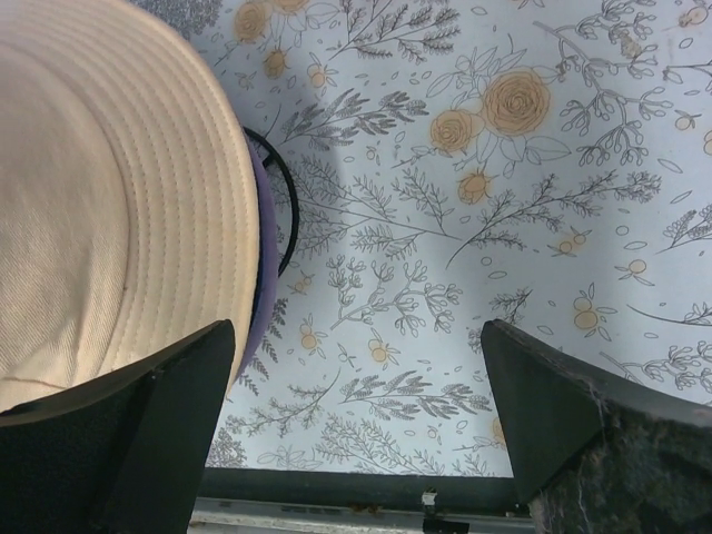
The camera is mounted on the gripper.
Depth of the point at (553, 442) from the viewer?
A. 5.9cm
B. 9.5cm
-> B. 9.5cm
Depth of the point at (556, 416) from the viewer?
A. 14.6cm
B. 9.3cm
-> B. 9.3cm
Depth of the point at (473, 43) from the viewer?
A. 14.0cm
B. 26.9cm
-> B. 26.9cm
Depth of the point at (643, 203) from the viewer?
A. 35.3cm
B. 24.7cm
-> B. 24.7cm
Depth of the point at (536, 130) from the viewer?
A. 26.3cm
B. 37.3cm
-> A. 26.3cm
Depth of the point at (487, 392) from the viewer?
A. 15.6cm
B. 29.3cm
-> B. 29.3cm
